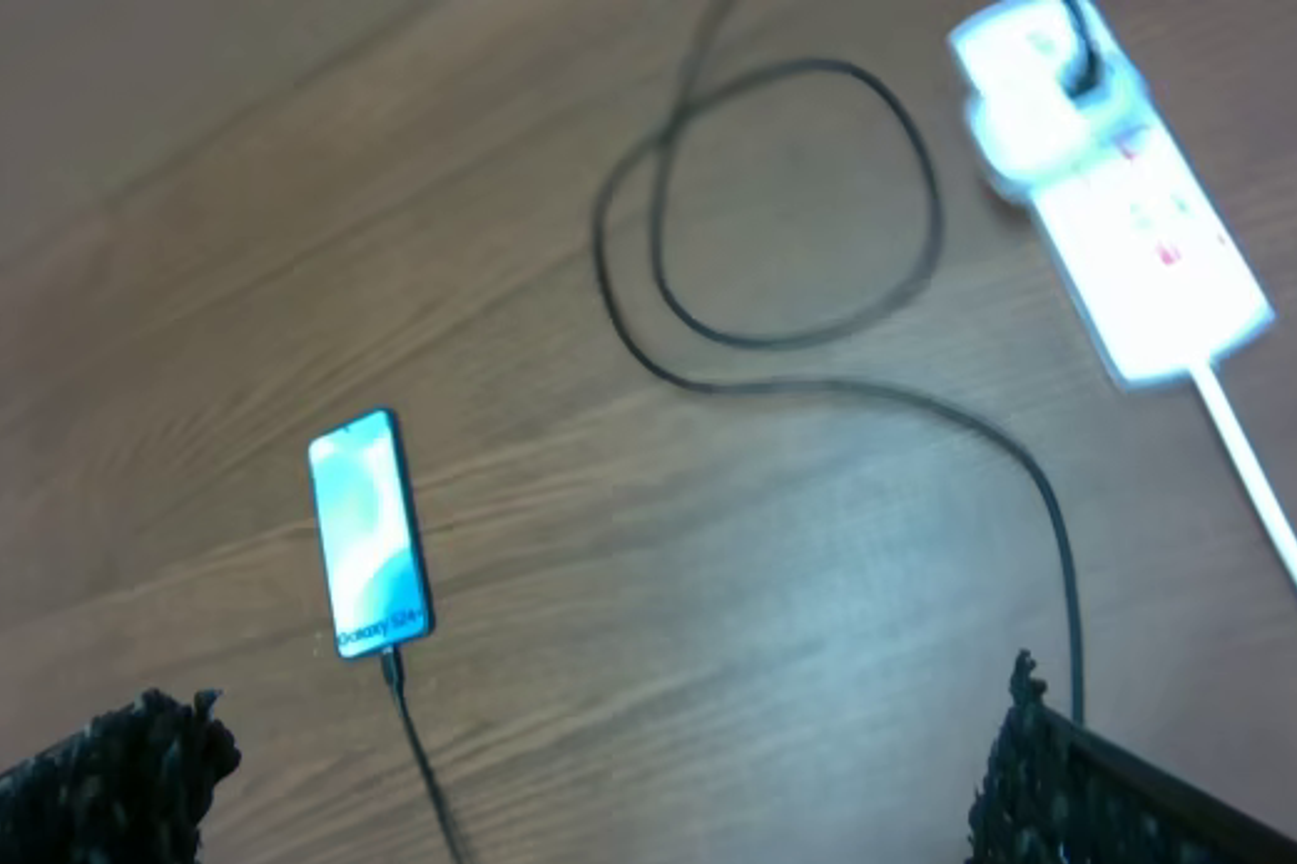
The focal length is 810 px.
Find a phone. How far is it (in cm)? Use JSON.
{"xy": [377, 581], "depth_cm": 53.4}
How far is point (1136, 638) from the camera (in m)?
0.362
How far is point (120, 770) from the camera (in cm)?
7.7
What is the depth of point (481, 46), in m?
0.600
